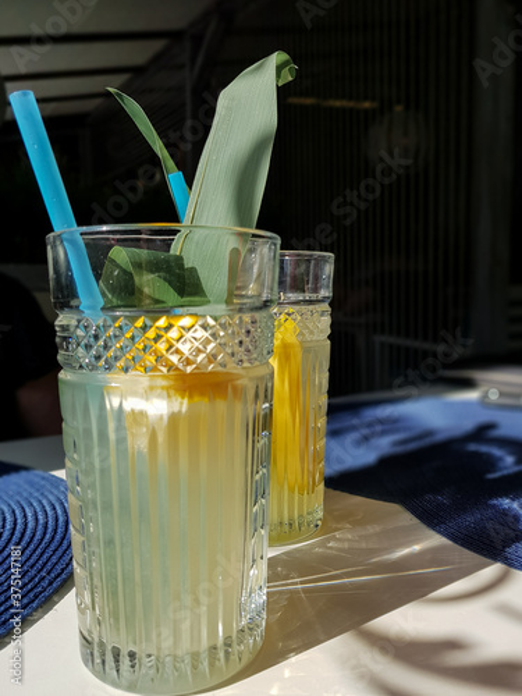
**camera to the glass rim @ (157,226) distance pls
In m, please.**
0.325 m

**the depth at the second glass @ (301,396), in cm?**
48.1 cm

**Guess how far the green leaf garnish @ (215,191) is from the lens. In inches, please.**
13.8 in

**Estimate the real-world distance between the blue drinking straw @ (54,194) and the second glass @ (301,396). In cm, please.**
18.0 cm

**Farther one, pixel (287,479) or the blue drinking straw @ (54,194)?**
Pixel (287,479)

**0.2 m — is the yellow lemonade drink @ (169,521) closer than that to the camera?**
No

